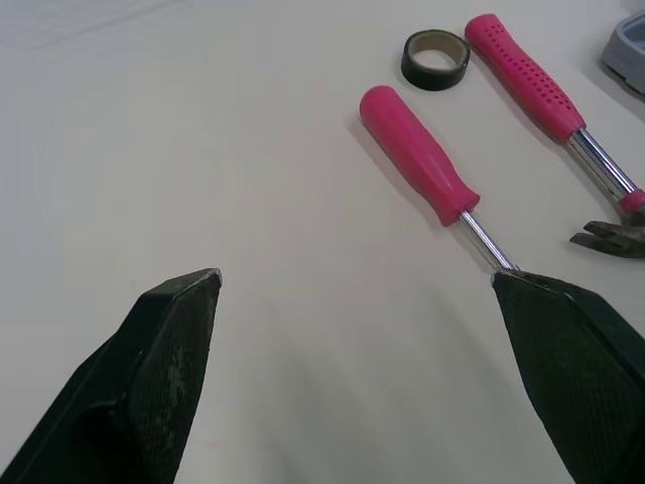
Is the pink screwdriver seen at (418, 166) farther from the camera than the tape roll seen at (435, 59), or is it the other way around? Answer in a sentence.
The tape roll sits farther back.

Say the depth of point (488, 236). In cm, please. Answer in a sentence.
I'd estimate 19.3 cm.

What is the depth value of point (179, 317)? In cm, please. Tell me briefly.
About 7.3 cm.

